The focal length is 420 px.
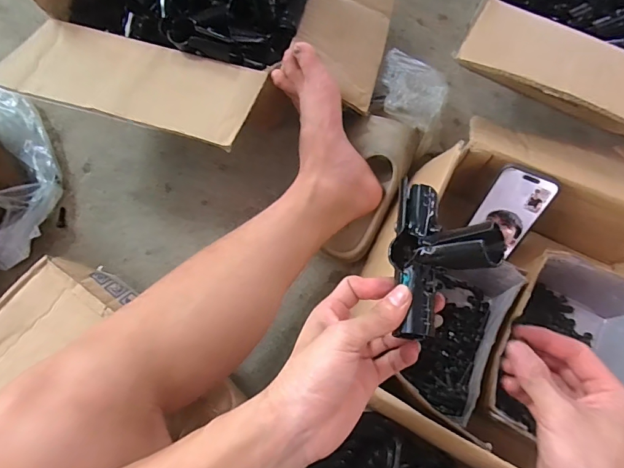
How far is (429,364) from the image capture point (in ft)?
1.697

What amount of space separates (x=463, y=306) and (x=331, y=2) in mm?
455

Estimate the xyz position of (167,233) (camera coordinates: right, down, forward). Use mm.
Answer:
(-207, -1, 605)

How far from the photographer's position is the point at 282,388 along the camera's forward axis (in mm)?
283

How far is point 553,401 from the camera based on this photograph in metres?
0.294

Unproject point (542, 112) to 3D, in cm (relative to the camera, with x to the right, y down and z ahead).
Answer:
(37.4, -19.7, 67.5)

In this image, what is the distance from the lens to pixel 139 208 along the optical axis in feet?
2.035

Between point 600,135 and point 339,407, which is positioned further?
point 600,135

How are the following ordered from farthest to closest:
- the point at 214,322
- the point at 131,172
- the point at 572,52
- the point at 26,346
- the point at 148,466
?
the point at 131,172
the point at 572,52
the point at 26,346
the point at 214,322
the point at 148,466

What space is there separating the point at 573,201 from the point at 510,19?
0.260 metres

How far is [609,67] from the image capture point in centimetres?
53.2

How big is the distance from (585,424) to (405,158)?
0.386 m

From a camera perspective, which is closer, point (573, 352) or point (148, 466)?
point (148, 466)

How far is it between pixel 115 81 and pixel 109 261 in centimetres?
23.6

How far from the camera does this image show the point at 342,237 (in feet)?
1.865

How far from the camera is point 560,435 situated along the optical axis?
283 millimetres

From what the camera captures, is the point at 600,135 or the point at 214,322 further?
the point at 600,135

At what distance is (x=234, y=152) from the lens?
0.639m

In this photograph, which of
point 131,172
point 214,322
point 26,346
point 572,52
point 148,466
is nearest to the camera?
point 148,466

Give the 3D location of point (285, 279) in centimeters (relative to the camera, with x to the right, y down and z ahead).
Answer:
(-2.9, 5.0, 46.4)

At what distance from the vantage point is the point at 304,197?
50.1cm

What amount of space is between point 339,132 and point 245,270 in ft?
0.717

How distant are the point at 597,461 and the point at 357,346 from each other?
6.53 inches
